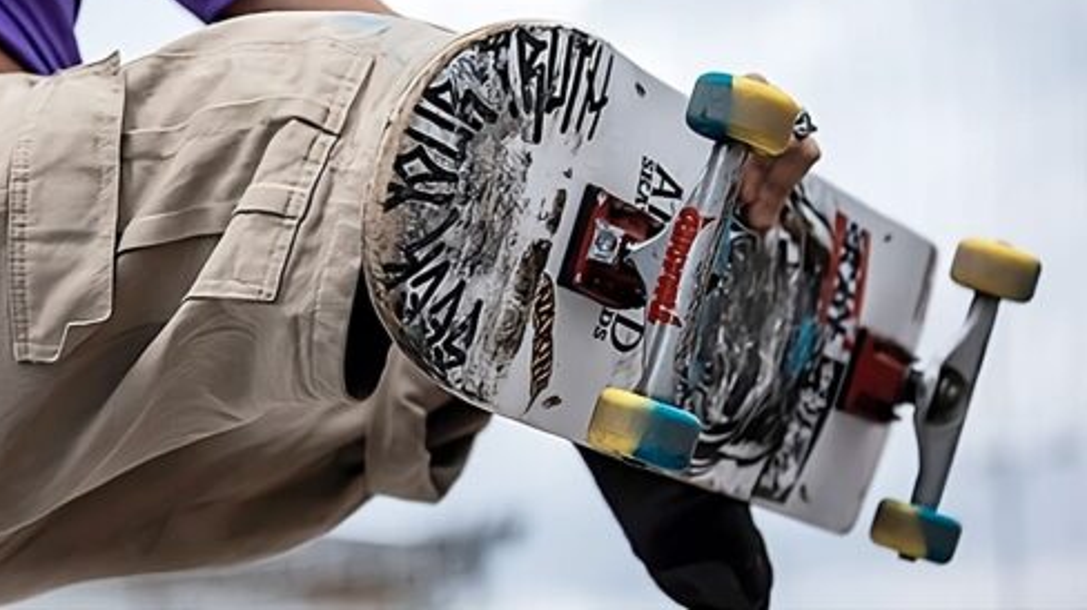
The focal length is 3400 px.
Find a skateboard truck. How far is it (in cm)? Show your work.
Position in the image: (676, 266)
Endpoints: (613, 453), (738, 79)
Size in pixels = sqrt((738 - 613)^2 + (453 - 79)^2) = 394 px
Physical size: about 20.0 cm
Depth = focal length * physical size / size in pixels = 3400 * 20.0 / 394 = 172.6 cm
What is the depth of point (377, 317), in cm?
155.4
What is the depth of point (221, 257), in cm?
158.1
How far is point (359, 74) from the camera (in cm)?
159.7
